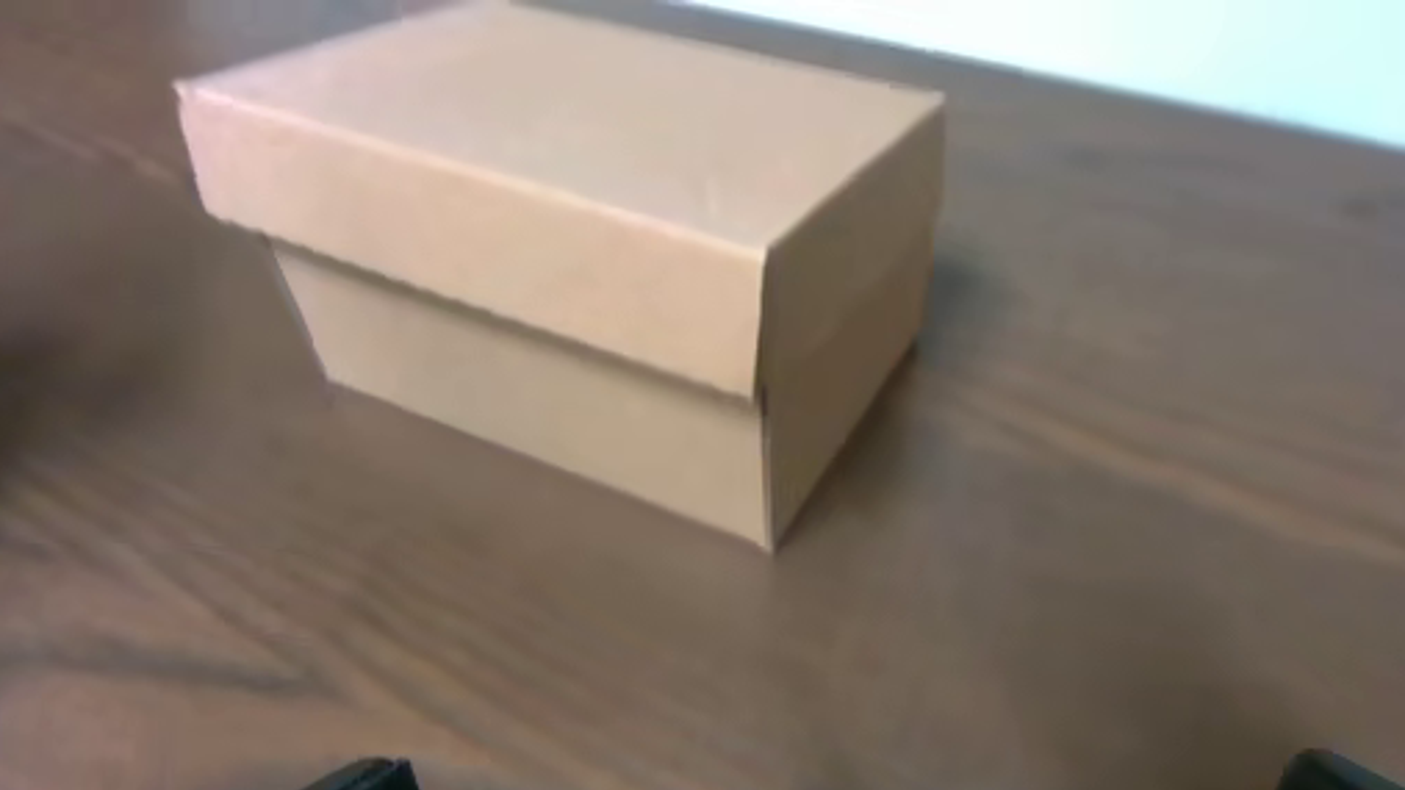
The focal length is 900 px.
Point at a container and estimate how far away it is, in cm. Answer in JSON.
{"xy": [572, 237], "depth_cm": 22.4}
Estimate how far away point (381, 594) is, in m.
0.273
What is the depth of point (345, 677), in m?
0.253
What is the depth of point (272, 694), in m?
0.249
